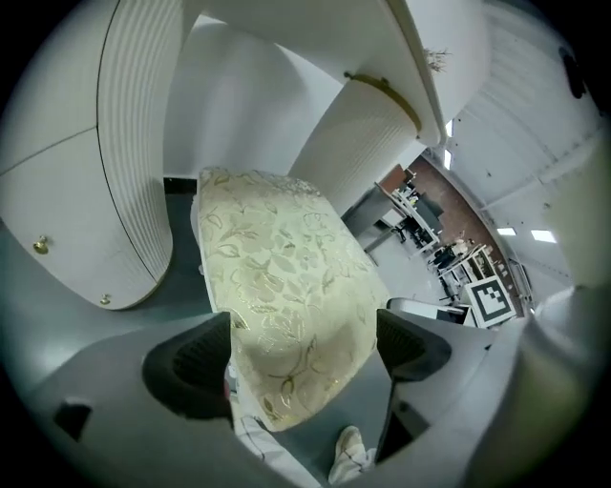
**Question:** the depth at point <214, 140>, in inches?
**Answer:** 19.0

**Question:** the depth at point <368, 215>, in inches?
**Answer:** 54.9

**Question:** the depth at point <270, 164>, in inches?
**Answer:** 28.8

**Question:** the depth at point <419, 293>, in inches?
**Answer:** 84.7

**Question:** the depth at point <242, 150>, in inches?
**Answer:** 23.2

**Question:** the depth at point <405, 307>, in inches?
**Answer:** 6.0

